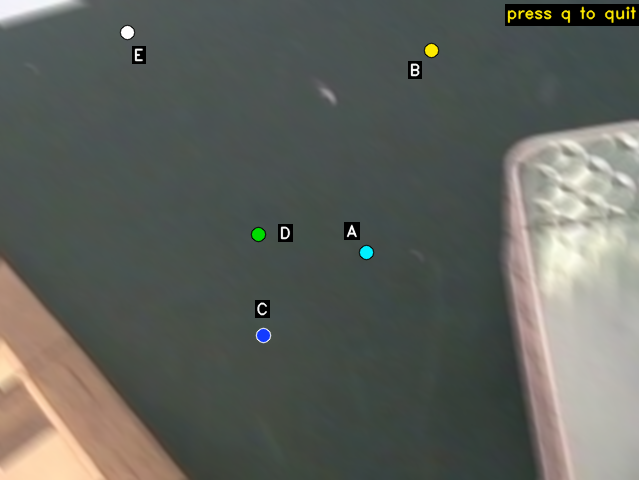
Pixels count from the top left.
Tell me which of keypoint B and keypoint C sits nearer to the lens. keypoint C
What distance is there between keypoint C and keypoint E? ~23.8 centimetres
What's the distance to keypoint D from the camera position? ~37.2 centimetres
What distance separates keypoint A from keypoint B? ~13.0 centimetres
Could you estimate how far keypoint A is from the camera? ~35.5 centimetres
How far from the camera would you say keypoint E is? ~49.7 centimetres
